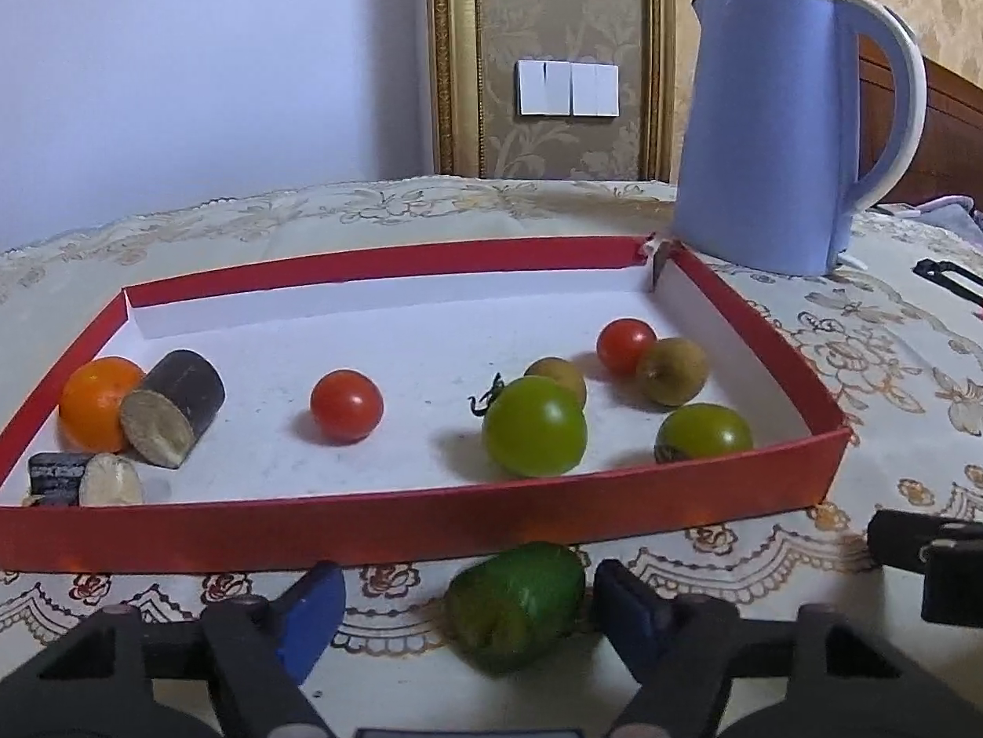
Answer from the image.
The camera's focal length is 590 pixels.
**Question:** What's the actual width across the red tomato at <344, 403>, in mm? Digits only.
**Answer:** 27

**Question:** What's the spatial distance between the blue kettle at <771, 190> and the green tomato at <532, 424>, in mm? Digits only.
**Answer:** 307

